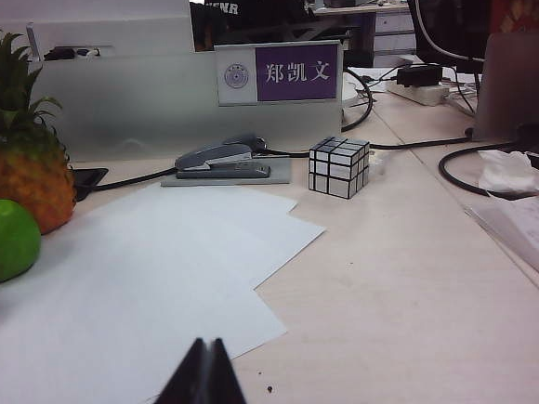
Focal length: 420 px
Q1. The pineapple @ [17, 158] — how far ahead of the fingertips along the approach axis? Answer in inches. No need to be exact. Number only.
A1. 13

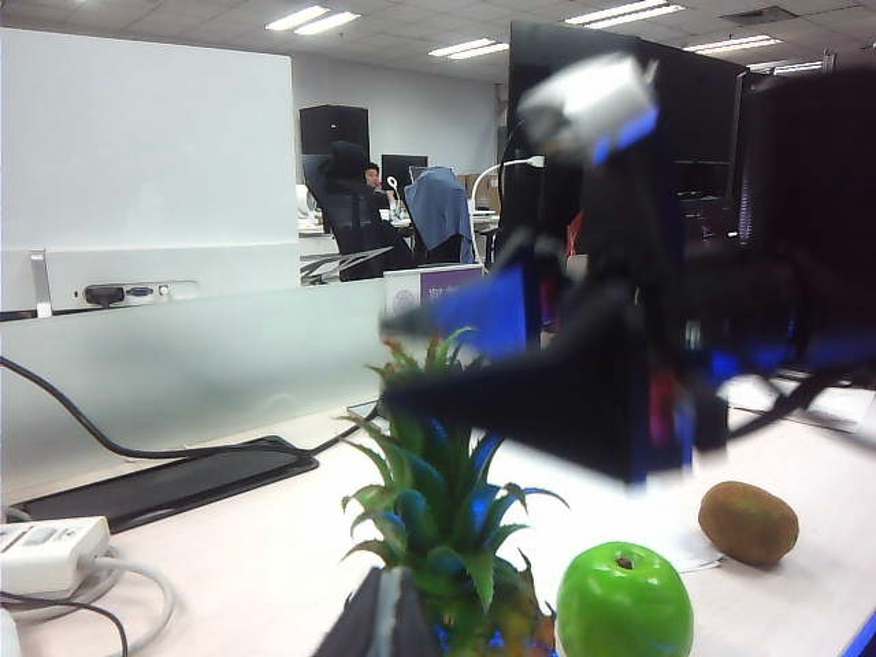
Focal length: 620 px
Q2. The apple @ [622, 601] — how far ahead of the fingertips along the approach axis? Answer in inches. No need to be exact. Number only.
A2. 6

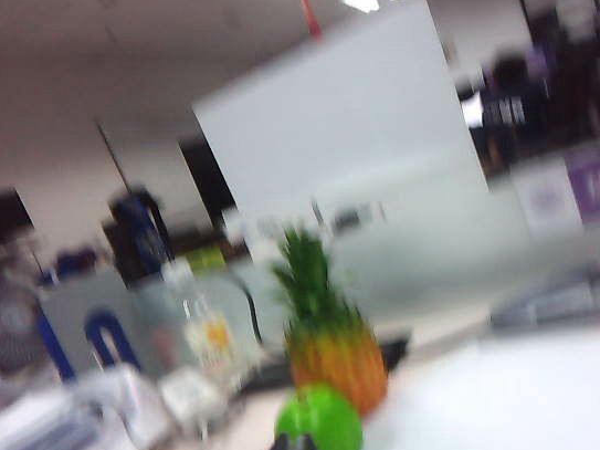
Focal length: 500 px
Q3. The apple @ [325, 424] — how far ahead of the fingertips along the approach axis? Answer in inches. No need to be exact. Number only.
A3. 9

